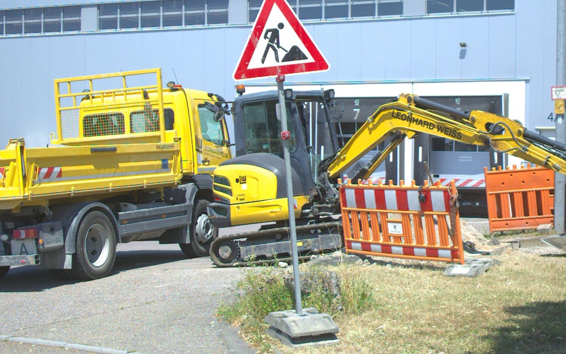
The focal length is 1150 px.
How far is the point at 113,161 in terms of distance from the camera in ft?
53.0

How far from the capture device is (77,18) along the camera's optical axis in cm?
5058

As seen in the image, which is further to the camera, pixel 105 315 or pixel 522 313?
pixel 105 315

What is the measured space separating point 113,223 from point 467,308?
6.60 m

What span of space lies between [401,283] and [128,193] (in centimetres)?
590

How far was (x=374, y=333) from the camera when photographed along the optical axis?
9784 millimetres

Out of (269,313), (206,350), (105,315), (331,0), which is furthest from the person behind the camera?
(331,0)

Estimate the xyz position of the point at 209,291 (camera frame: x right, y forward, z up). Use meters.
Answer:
(-0.88, 13.76, -1.36)

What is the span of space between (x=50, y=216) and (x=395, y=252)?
16.2 ft

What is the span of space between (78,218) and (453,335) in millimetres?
7510

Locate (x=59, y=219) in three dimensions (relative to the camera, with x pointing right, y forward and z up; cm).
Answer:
(-306, 1575, -58)

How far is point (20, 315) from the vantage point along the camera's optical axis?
42.4ft

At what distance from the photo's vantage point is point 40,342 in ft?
36.2

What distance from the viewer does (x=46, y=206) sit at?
600 inches

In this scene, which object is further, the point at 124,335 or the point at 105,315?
the point at 105,315

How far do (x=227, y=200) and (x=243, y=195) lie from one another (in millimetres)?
246

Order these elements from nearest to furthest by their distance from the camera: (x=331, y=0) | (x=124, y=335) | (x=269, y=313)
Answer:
(x=269, y=313), (x=124, y=335), (x=331, y=0)

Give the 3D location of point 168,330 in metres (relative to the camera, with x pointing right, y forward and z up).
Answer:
(-1.12, 11.26, -1.49)

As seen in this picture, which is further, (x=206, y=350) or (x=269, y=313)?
(x=269, y=313)

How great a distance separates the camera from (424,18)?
42.8 m

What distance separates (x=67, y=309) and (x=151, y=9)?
120 feet

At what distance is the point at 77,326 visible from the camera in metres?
12.0

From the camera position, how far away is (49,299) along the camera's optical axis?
46.2ft
